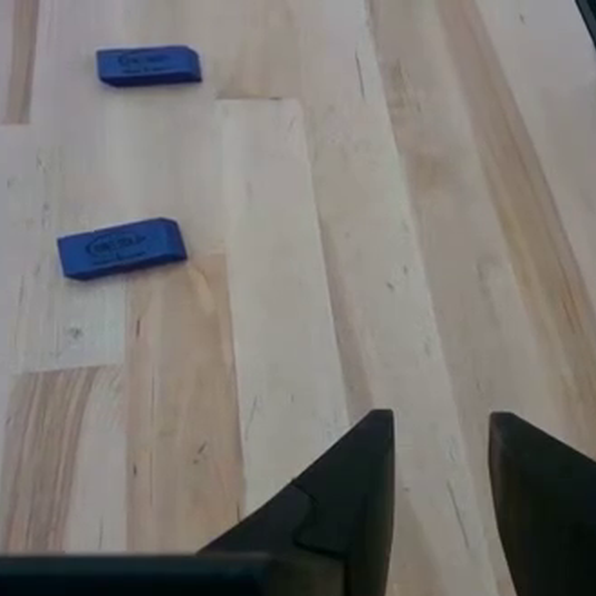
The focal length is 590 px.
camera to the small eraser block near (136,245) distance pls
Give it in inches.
9.8 in, roughly.
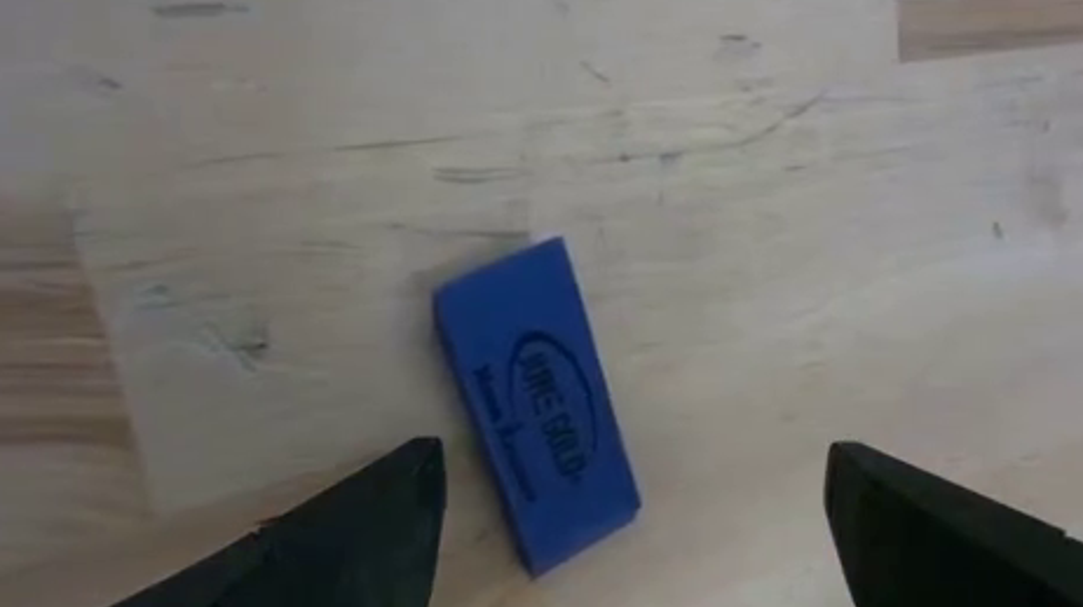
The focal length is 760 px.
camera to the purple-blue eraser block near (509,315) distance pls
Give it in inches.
4.1 in, roughly.
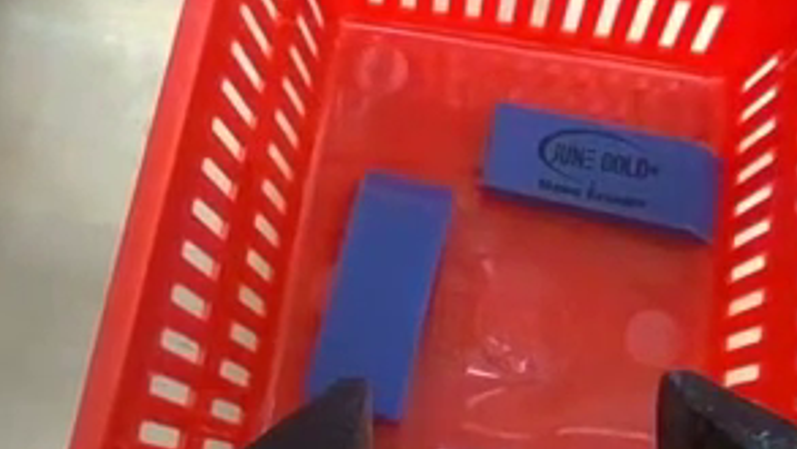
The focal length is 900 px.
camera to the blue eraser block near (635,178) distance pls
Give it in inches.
7.3 in, roughly.
